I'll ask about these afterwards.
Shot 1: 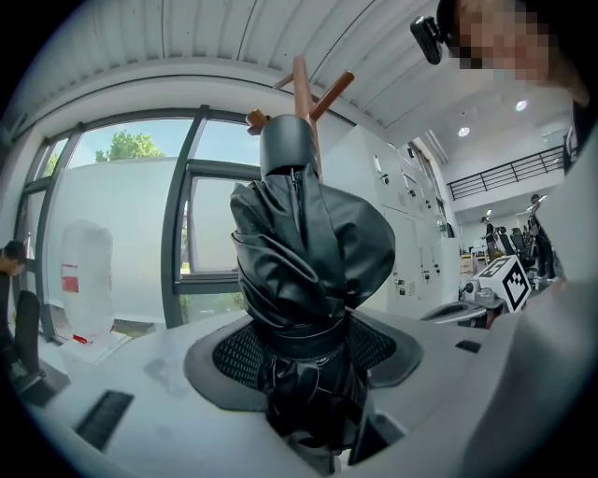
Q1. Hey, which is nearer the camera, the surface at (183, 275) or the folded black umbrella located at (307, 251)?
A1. the folded black umbrella located at (307, 251)

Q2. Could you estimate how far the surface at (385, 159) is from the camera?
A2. 613 millimetres

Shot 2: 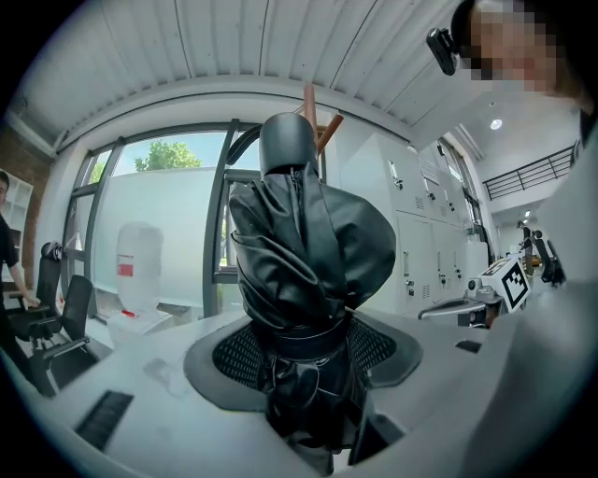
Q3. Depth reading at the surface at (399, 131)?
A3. 1295 millimetres

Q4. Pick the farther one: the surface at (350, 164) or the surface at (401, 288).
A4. the surface at (350, 164)

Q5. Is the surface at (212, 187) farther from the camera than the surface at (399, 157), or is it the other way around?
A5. the surface at (212, 187)

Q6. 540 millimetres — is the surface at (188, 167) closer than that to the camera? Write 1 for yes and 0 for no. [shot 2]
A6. 0

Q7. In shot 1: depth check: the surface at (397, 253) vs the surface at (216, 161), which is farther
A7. the surface at (216, 161)

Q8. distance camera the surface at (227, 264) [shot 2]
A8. 1114 millimetres

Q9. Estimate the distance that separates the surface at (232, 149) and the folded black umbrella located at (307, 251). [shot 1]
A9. 1364 millimetres

